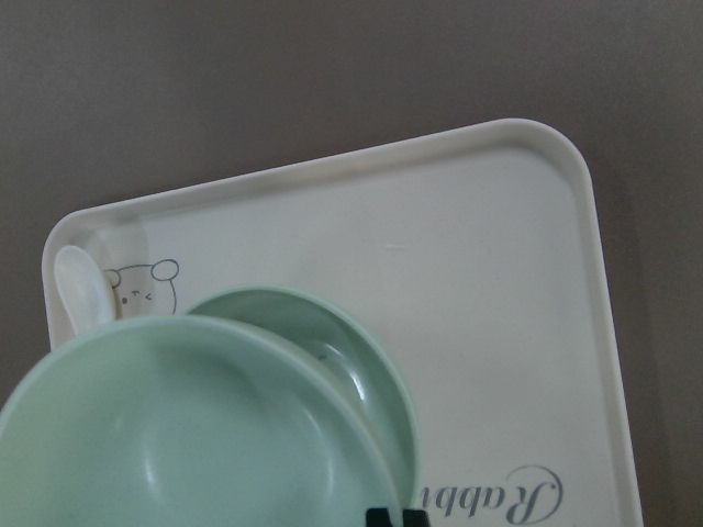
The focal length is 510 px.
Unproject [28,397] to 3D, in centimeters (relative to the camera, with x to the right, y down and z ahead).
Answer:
(-11.6, 4.8, 18.0)

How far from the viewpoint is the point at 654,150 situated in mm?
218

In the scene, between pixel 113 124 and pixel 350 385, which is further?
pixel 113 124

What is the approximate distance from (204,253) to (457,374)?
0.152 m

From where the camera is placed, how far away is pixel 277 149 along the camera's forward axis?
272 mm

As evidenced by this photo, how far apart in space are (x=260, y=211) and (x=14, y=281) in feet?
0.608

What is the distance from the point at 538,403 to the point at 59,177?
0.306 metres

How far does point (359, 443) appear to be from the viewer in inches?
7.52

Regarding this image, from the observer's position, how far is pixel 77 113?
314 millimetres

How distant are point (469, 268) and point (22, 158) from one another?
292 millimetres

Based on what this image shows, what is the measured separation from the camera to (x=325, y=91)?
0.263 meters

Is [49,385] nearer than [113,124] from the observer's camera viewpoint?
Yes

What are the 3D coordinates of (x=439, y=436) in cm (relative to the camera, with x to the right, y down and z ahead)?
(4.2, 8.4, 24.5)

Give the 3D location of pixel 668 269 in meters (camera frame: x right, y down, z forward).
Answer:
(0.135, 0.003, 0.217)

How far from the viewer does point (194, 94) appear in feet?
0.944

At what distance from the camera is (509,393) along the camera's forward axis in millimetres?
235

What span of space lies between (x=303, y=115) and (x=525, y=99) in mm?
111

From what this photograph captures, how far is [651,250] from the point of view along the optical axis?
0.718ft

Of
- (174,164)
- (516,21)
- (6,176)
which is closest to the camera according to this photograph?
(516,21)

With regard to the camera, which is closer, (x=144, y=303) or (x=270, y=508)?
(x=270, y=508)

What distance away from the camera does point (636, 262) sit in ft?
0.724

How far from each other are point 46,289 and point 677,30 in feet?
1.168

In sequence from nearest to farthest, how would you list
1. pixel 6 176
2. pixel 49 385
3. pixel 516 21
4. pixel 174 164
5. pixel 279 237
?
1. pixel 49 385
2. pixel 516 21
3. pixel 279 237
4. pixel 174 164
5. pixel 6 176
